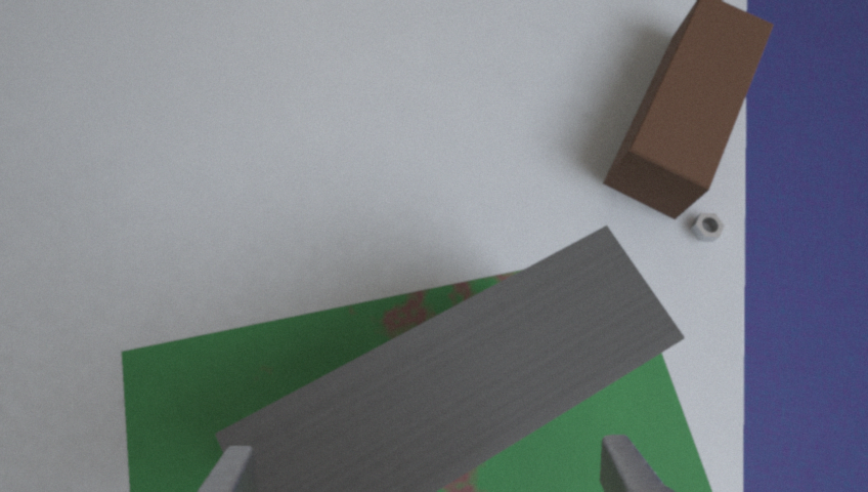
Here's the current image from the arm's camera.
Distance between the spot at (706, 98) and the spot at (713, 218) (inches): 2.9
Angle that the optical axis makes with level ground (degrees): 68
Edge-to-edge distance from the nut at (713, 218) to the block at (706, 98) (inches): 0.4
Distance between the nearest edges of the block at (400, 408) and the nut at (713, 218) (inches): 4.4
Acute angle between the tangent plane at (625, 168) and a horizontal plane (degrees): 90
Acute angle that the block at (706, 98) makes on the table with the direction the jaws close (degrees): 60
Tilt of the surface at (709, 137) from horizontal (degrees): 0
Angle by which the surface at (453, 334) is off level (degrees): 0
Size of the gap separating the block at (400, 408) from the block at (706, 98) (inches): 3.6
